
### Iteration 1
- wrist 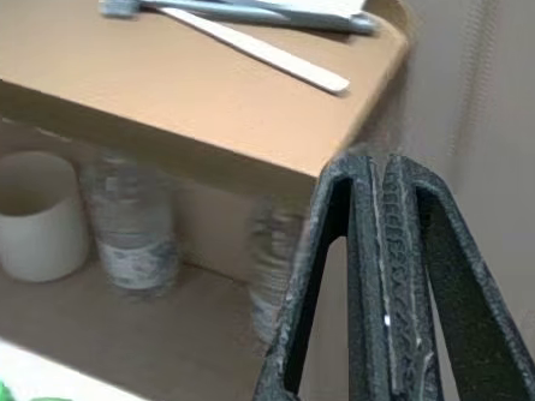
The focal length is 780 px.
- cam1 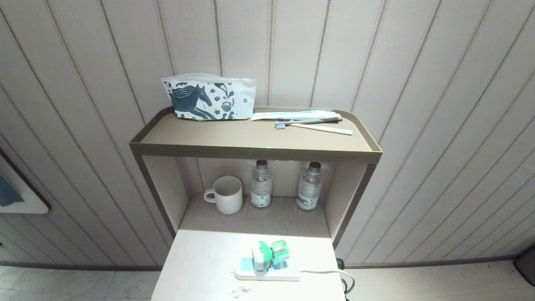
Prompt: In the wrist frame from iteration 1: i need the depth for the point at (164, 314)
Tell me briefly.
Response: Maybe 76.3 cm.


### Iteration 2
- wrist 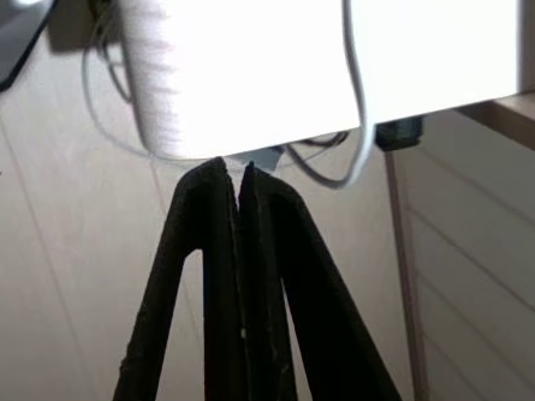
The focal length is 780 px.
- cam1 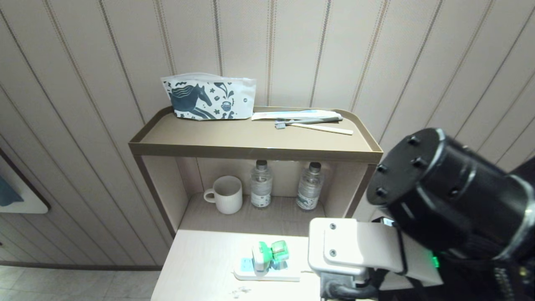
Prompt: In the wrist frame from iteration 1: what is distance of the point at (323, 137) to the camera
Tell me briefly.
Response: Depth: 42.7 cm.

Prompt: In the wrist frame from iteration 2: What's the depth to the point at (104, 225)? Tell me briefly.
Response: It's about 127.6 cm away.


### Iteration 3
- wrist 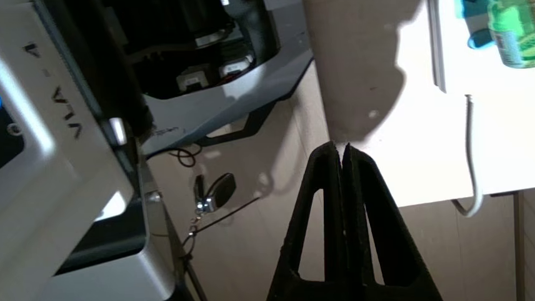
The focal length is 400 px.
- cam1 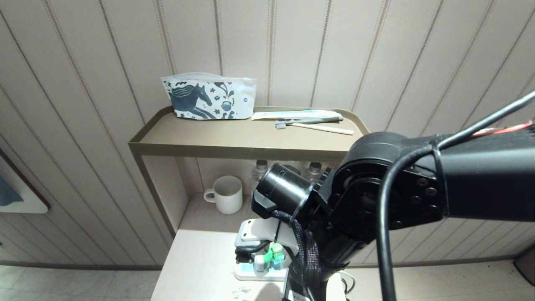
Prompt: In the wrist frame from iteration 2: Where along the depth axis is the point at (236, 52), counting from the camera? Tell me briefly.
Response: 41.7 cm, roughly.

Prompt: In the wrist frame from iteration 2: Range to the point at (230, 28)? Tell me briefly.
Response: Roughly 41.2 cm.

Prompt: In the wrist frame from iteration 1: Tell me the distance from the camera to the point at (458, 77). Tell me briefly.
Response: About 57.0 cm.

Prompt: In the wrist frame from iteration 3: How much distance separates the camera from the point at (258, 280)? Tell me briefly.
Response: Around 156.3 cm.

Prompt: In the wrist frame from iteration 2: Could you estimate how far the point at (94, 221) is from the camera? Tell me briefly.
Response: It's roughly 127.3 cm from the lens.

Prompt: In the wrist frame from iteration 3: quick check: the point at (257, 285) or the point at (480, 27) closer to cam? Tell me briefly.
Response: The point at (480, 27) is the nearer one.

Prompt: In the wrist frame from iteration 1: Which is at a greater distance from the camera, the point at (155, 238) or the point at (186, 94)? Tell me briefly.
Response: Farther: the point at (155, 238)

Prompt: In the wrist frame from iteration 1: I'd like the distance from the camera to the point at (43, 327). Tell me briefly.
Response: About 74.9 cm from the camera.

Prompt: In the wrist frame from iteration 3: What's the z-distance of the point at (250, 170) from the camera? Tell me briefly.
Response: The point at (250, 170) sits about 134.0 cm away.

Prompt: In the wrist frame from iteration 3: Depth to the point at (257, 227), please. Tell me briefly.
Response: Its depth is about 144.7 cm.

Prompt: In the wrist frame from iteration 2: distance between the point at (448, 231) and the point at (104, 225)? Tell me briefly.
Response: ~54.6 cm

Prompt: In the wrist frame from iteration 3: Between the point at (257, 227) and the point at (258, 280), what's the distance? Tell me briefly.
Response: roughly 26.0 cm

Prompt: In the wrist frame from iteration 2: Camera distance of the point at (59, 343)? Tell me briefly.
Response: That's 137.7 cm.

